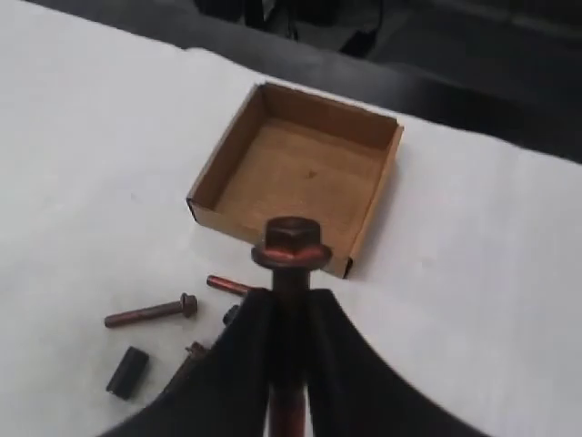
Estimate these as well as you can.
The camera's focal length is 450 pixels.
Report the point-to-point distance between pixel column 191, row 411 and the bolt @ column 288, row 245. Answer: approximately 46mm
Report the point-to-point distance between pixel column 524, row 360 and pixel column 134, row 81. Answer: approximately 467mm
Report the point-to-point distance between pixel column 132, row 131 and pixel column 111, row 113. Answer: approximately 37mm
Report the point-to-point distance between pixel column 566, row 126 and pixel column 33, row 205. Answer: approximately 539mm
How far into the scene is the bolt @ column 288, row 245, counting from the camera? Answer: approximately 104mm
Depth check: which is nearer the camera, pixel column 566, row 126 or pixel column 191, row 411? Answer: pixel column 191, row 411
